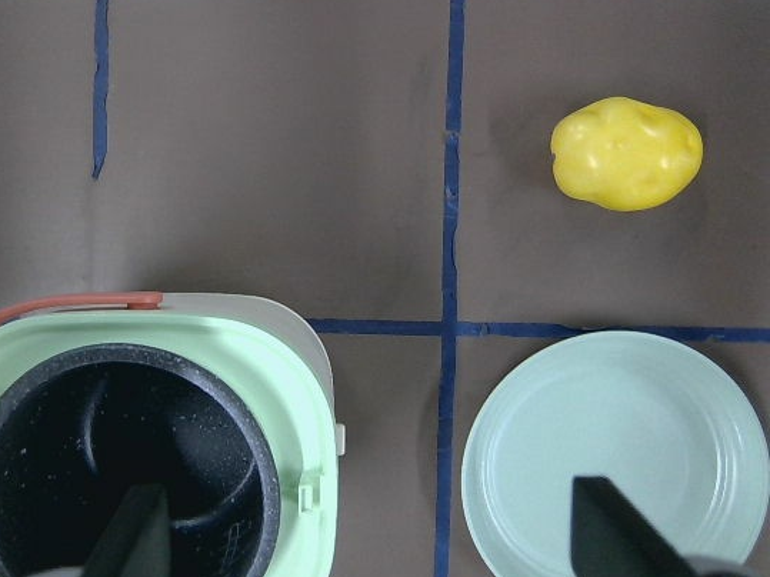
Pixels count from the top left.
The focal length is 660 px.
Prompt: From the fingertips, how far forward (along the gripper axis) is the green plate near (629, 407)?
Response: 28.2 cm or so.

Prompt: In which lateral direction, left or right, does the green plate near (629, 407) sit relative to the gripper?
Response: My answer: right.

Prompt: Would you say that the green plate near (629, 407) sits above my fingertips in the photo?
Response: Yes.

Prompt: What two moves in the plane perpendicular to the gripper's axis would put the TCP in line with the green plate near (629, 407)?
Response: Go 19.9 cm right and 7.3 cm down.

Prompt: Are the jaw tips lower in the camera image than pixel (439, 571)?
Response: No.

